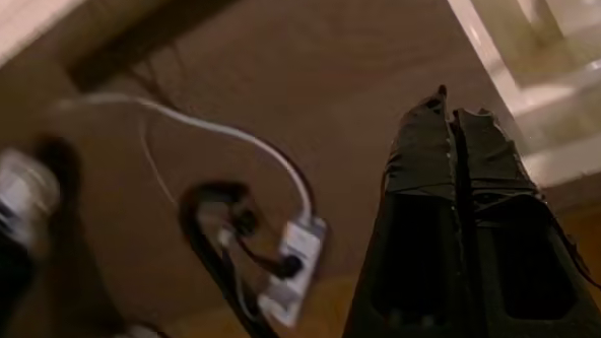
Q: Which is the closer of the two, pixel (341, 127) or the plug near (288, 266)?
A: pixel (341, 127)
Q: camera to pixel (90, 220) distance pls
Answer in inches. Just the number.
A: 51.1
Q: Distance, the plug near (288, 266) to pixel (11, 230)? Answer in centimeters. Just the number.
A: 54.4
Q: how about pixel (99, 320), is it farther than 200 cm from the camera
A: no
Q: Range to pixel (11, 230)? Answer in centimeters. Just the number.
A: 126.4
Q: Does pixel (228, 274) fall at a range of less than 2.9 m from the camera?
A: yes
